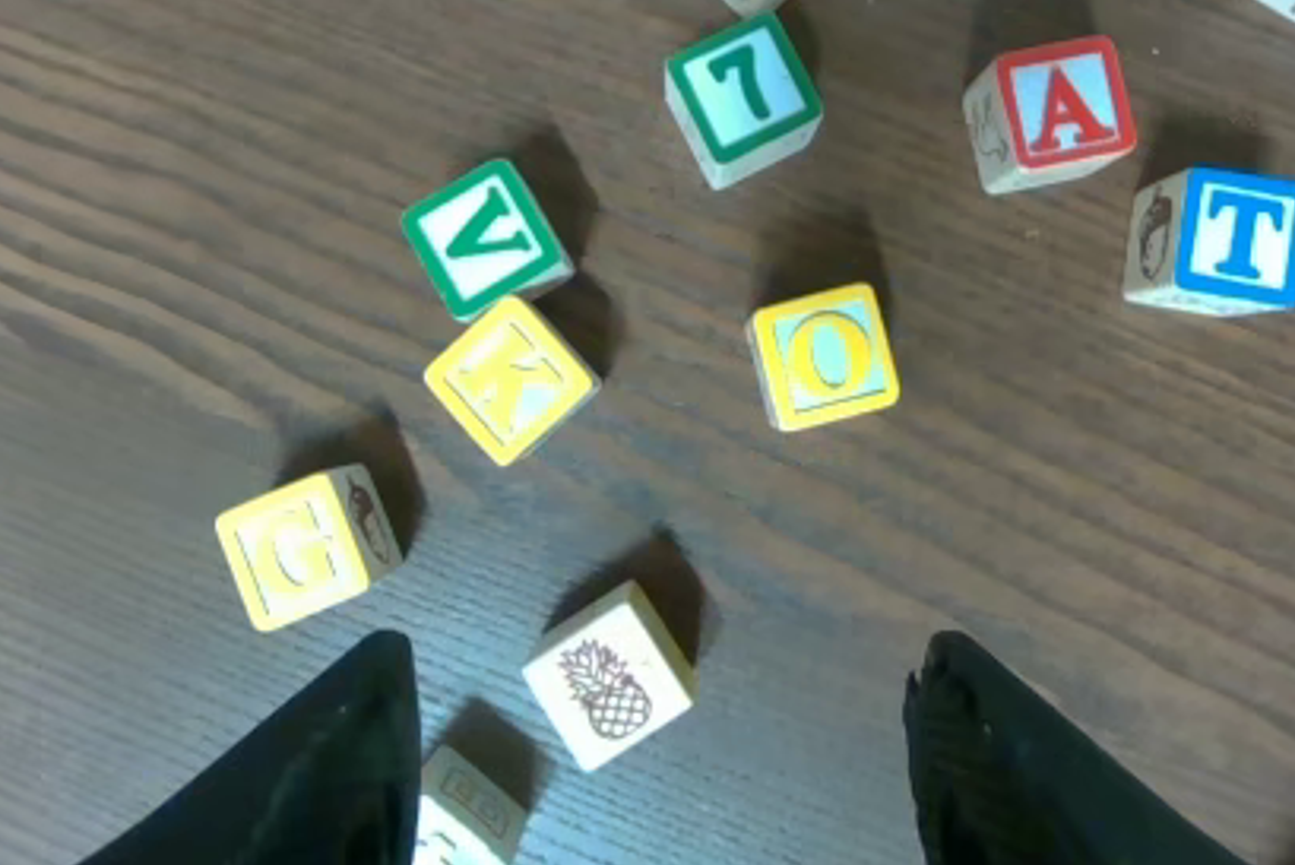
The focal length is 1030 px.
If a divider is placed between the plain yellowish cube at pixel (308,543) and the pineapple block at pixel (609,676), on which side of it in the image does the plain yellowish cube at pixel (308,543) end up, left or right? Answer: left
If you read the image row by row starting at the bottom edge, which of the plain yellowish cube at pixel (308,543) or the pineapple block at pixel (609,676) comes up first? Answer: the pineapple block
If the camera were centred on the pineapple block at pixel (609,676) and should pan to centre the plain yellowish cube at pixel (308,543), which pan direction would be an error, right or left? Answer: right
